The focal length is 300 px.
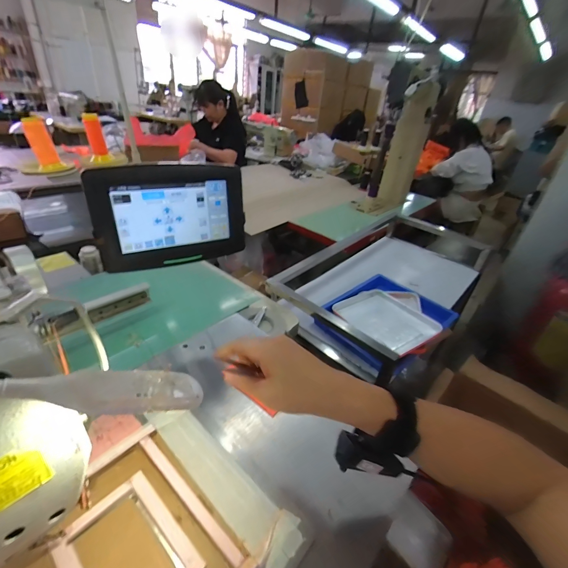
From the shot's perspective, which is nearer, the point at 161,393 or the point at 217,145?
the point at 161,393

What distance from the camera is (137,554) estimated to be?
0.959ft

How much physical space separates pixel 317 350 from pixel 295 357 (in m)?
0.547

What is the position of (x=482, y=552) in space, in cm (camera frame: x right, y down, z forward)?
(51.3, 69.3, 78.2)

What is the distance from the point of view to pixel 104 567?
282mm

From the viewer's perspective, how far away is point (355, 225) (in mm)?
1842

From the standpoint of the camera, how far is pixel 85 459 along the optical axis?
0.693ft

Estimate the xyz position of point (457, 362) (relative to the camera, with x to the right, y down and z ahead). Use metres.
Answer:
(0.879, 0.400, 1.534)

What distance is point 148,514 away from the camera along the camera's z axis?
32.2 cm

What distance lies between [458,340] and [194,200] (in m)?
1.525

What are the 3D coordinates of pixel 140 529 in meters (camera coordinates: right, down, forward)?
(-0.147, 0.252, 0.310)

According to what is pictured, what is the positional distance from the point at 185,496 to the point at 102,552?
0.083 metres

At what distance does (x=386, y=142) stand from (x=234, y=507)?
168.3 centimetres

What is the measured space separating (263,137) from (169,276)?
2.136 metres

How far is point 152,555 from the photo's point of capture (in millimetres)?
293

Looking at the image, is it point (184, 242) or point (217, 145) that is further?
point (217, 145)

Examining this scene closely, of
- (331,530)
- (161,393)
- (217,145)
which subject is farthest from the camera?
(217,145)

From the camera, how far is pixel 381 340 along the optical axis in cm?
80.3

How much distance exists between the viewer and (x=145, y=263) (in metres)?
0.424

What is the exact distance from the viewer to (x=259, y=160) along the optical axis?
101.92 inches

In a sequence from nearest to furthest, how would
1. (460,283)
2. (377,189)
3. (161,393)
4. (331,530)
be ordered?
(161,393) < (331,530) < (460,283) < (377,189)

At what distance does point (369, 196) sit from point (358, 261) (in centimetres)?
37.3

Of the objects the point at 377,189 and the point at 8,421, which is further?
the point at 377,189
